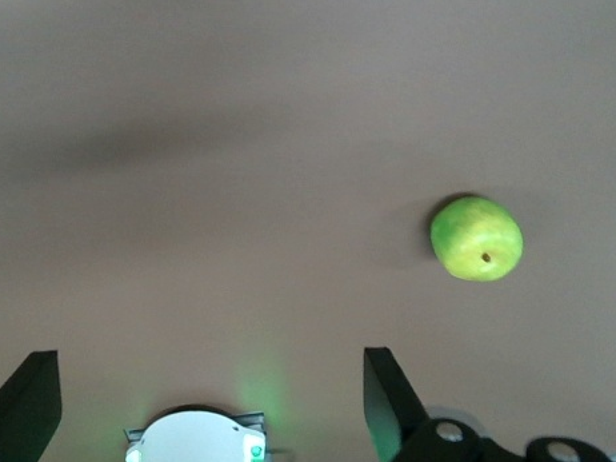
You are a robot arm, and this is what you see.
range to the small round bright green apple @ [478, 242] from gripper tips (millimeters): 386
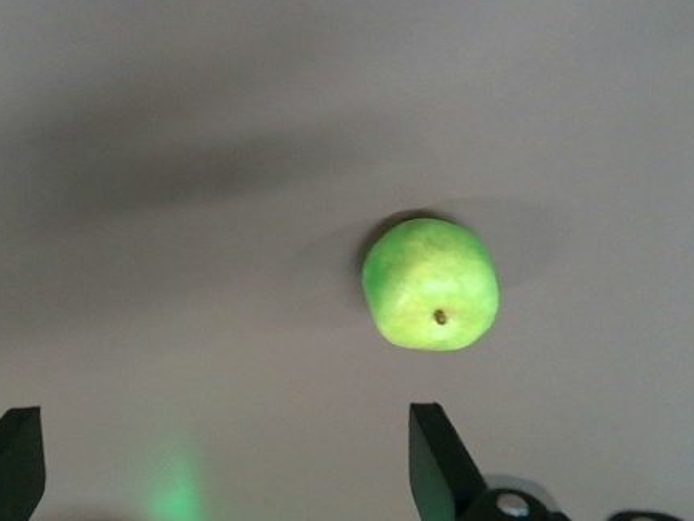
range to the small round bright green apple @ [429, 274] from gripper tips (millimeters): 216
